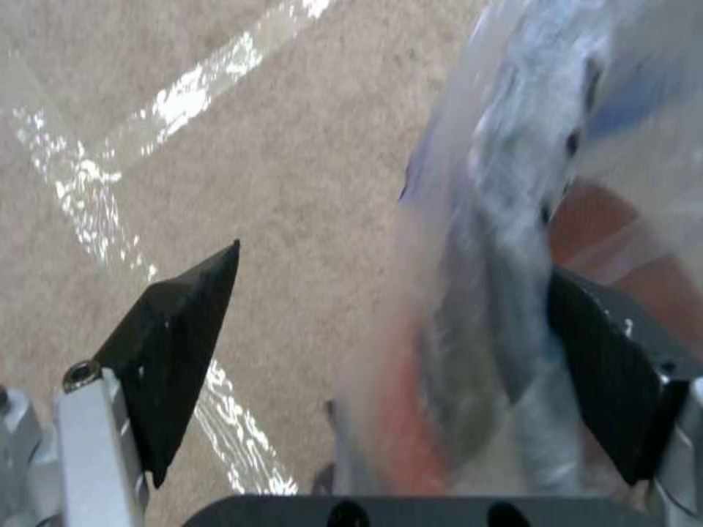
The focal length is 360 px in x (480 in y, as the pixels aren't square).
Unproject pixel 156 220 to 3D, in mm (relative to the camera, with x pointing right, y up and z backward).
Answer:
(-193, 31, -349)

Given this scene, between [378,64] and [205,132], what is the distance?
0.696 ft

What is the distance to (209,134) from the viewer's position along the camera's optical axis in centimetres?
38.1

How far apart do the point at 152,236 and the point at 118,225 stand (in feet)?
0.11

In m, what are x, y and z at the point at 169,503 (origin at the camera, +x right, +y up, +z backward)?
(-0.151, -0.150, -0.293)

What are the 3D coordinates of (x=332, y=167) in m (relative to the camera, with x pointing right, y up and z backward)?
(-0.021, 0.078, -0.390)

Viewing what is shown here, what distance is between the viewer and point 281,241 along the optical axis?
36.1cm

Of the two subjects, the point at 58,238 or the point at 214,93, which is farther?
the point at 214,93

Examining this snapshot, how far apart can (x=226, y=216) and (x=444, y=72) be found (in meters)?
0.30

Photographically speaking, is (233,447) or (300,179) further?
(300,179)

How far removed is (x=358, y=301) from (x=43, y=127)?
1.135 feet

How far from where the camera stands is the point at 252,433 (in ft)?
1.04

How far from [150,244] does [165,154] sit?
0.07 metres

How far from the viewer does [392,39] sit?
0.45 metres

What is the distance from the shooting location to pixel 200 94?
0.39 m

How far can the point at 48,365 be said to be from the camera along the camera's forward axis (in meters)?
0.31

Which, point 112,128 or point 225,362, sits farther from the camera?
point 112,128

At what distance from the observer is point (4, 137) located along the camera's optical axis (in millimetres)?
350

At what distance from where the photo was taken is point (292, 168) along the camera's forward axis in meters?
0.38

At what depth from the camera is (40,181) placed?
344mm

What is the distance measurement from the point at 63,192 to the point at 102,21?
0.17 m
